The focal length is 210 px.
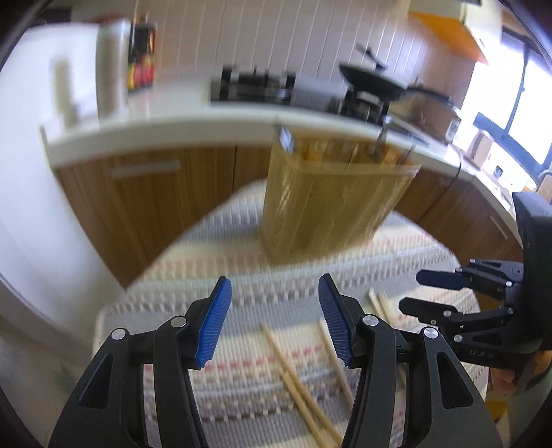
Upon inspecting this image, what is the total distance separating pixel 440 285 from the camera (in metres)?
0.16

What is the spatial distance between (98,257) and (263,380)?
1.842 feet

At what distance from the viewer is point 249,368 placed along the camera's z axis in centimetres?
17.8

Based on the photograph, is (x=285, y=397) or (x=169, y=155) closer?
(x=285, y=397)

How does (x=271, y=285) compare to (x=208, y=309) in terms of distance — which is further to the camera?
(x=271, y=285)

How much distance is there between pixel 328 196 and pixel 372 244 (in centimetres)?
17.4

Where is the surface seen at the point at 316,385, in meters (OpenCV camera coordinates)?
(0.041, 0.162, 0.172)

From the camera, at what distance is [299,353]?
195 mm

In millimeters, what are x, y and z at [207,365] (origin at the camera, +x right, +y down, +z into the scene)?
(-68, 136, 172)

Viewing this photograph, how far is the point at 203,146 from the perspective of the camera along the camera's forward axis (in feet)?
1.10

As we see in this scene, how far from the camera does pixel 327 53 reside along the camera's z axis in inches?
27.14

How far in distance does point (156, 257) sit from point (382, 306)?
1.758 ft

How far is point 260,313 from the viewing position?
0.724 feet

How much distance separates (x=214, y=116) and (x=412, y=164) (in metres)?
0.30

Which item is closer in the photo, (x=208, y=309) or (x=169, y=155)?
(x=208, y=309)

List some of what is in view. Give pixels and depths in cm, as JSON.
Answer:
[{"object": "striped cloth", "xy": [241, 241], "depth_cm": 28.3}]

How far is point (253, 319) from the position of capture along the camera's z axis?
214 millimetres

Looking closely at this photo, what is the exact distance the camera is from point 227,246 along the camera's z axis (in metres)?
0.27
